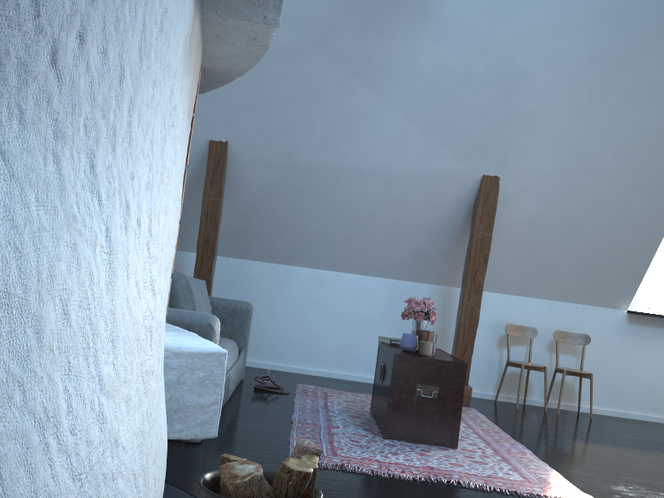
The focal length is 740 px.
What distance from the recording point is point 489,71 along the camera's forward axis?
5.49m

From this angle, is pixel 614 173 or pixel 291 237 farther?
pixel 291 237

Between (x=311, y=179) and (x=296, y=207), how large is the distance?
0.32m

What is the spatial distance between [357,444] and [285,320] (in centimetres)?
279

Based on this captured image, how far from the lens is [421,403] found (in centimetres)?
429

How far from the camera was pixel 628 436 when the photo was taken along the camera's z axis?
5.69m

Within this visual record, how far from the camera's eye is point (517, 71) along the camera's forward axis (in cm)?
547

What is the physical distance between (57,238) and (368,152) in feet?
16.9

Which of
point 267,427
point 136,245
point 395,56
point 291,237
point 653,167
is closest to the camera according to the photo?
point 136,245

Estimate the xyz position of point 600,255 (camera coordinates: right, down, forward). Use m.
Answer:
(2.29, 0.06, 6.45)

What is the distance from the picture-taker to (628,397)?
678cm

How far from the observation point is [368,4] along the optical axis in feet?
17.1

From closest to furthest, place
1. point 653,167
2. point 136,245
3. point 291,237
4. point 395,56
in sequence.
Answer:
point 136,245 → point 395,56 → point 653,167 → point 291,237

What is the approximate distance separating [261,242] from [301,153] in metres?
1.00

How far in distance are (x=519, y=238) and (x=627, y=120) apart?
4.23ft

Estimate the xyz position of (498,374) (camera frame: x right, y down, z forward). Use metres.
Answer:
(1.49, 1.12, 6.75)

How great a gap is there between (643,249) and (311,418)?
348 cm

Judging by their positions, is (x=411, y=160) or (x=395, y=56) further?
(x=411, y=160)

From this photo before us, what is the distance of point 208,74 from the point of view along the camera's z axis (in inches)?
80.7

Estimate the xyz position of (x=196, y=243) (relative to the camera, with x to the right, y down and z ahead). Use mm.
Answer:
(-1223, -53, 6638)

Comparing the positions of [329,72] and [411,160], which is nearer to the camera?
[329,72]

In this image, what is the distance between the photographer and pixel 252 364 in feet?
21.9

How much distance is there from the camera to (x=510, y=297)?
678 centimetres
